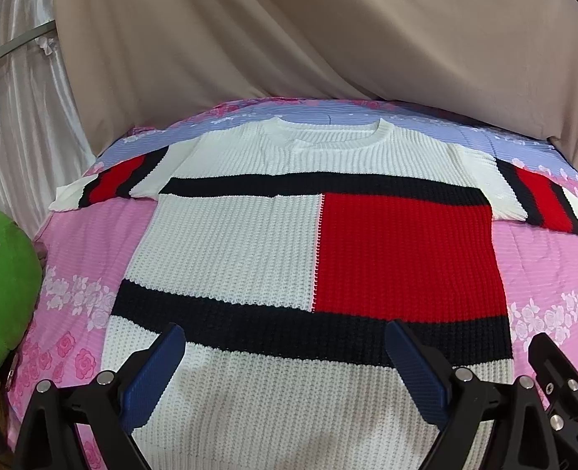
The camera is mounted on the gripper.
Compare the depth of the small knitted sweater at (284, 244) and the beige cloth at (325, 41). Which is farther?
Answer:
the beige cloth
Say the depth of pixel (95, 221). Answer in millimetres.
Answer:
356 millimetres
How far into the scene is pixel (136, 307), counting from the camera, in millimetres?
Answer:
232 millimetres
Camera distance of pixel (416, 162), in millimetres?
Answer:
354 millimetres
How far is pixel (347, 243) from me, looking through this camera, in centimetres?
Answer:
27.0 centimetres
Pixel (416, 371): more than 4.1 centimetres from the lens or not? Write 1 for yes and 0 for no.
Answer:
1
